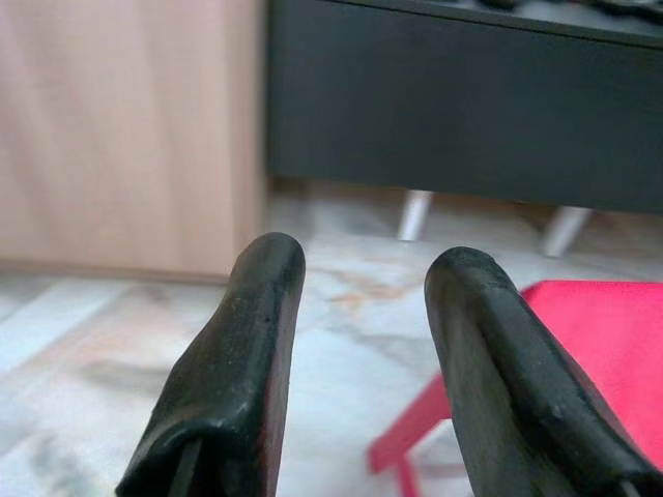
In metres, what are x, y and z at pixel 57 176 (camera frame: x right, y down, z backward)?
(-0.431, -0.107, -0.656)

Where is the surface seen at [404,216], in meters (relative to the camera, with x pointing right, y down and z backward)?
(0.180, -0.071, -1.072)

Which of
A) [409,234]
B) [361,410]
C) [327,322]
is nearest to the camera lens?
[361,410]

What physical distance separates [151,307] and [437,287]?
2.772 ft

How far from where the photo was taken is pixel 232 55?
0.539 meters

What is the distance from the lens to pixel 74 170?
649mm

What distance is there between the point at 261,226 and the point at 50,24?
504mm

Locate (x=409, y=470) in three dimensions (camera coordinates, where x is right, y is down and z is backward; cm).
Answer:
(9.8, 29.1, -53.8)

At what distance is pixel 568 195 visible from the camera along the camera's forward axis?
898 millimetres

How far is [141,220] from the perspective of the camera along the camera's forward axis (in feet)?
2.349

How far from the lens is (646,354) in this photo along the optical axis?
31.6 centimetres

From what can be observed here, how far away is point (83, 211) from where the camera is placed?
0.704m

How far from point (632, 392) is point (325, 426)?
51.5cm

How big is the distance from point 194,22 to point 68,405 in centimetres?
61.6

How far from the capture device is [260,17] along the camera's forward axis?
65.7 centimetres

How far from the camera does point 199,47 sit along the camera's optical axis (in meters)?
0.530

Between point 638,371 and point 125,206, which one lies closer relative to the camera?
point 638,371

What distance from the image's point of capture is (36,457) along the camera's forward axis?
620mm

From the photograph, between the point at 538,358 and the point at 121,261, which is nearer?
the point at 538,358

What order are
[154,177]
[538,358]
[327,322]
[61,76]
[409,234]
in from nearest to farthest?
[538,358] → [61,76] → [154,177] → [327,322] → [409,234]

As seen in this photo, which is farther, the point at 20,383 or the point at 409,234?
the point at 409,234

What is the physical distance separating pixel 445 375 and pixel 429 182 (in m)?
0.815
